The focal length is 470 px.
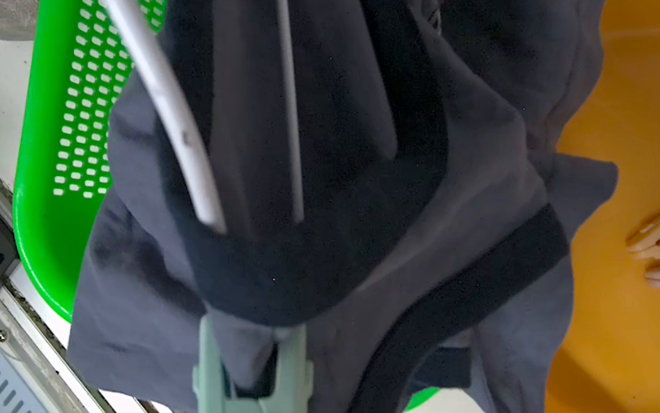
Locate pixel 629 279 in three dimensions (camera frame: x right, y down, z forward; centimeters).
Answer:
(17.1, 4.1, 30.7)

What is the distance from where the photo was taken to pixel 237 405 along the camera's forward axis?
0.260 feet

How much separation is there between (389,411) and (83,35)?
0.870ft

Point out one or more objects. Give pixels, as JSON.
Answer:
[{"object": "hanger", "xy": [129, 17]}]

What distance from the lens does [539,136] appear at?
0.716 ft

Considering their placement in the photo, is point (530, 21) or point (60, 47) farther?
point (60, 47)

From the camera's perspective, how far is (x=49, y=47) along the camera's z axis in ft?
0.824

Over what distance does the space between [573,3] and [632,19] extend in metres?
0.106

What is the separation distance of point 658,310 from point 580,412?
0.232 ft

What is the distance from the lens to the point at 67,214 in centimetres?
27.3

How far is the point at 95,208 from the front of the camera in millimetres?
295

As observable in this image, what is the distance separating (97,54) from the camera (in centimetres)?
28.0

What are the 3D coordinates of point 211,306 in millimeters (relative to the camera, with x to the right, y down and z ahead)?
(-20, 15, 75)

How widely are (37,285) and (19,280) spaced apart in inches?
5.66

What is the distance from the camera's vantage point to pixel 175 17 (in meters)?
0.082

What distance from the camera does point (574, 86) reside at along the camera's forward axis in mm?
222

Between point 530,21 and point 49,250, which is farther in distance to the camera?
point 49,250
